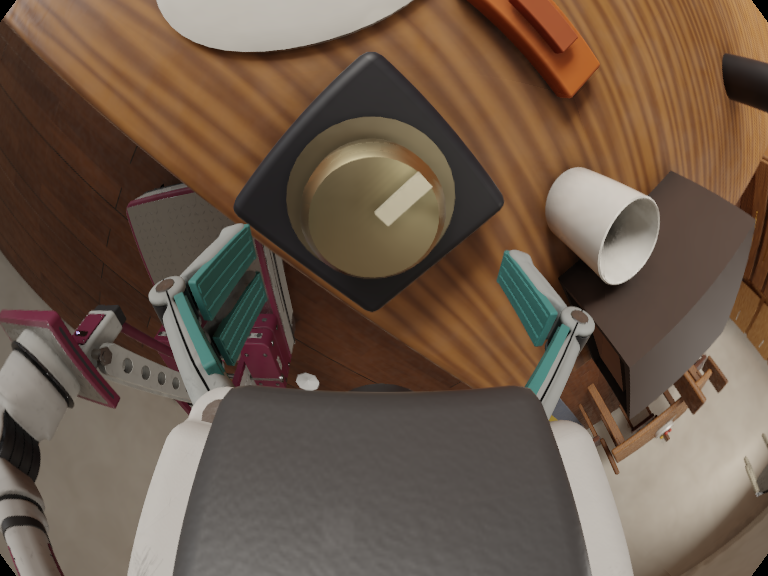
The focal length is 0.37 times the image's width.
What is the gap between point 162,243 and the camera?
30.17 inches

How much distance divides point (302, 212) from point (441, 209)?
0.258ft

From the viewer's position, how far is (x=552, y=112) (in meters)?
0.192

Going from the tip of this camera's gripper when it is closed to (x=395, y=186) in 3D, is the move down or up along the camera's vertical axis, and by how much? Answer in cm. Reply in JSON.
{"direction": "up", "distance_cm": 4.1}

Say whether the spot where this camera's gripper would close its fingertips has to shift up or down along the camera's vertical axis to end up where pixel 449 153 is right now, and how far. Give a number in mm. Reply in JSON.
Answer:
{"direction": "up", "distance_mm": 76}

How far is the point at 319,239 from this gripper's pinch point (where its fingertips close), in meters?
0.044

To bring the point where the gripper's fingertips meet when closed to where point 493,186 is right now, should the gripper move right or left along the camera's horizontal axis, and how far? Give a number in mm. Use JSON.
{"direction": "right", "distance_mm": 81}

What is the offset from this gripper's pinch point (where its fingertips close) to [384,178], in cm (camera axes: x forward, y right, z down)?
(0.5, 0.2, -4.4)

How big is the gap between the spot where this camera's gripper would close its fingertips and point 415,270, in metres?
0.089

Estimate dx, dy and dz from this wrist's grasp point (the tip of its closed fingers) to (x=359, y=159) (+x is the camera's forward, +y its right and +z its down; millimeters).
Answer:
(-1, -10, -53)

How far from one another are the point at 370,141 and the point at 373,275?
0.261ft

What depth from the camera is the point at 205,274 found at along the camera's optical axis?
86mm

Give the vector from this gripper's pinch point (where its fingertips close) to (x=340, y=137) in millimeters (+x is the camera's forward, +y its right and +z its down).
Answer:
(20, -24, -79)

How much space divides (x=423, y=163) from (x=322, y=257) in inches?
3.13

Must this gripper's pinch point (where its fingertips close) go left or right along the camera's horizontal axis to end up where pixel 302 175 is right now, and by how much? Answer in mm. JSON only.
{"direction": "left", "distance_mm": 50}

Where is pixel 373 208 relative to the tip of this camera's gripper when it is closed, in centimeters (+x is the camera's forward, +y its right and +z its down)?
(1.3, -0.3, -3.0)

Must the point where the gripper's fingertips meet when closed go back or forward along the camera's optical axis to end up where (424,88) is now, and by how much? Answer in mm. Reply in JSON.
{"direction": "forward", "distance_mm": 50}

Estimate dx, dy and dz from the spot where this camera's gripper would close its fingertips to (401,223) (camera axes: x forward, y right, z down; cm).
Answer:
(2.0, 1.2, -2.4)

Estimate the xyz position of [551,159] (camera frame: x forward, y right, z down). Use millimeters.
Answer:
(220, 163, -125)

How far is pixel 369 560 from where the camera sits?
1.2 cm
